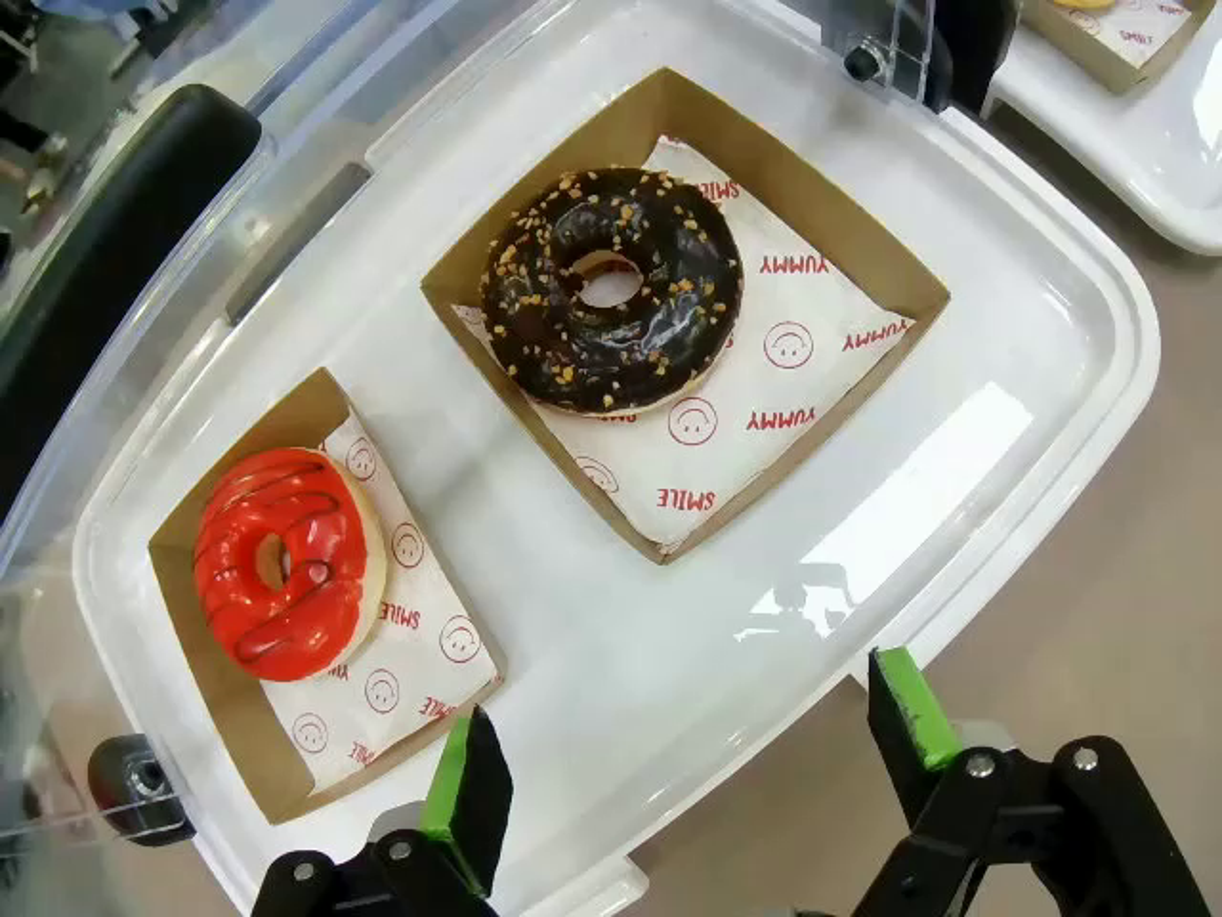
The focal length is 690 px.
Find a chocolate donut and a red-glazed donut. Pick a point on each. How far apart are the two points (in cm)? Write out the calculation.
Chocolate donut: at (583, 358), depth ~ 22.7 cm
Red-glazed donut: at (291, 631), depth ~ 24.2 cm
Difference in the image plane ~ 15.1 cm
Depth difference = 24.2 - 22.7 = 1.5 cm
Total distance = sqrt(difference in the image plane**2 + depth difference**2) = sqrt(15.1**2 + 1.5**2) = 15.2 cm
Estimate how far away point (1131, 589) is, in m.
0.205
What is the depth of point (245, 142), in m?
0.072
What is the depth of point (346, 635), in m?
0.243
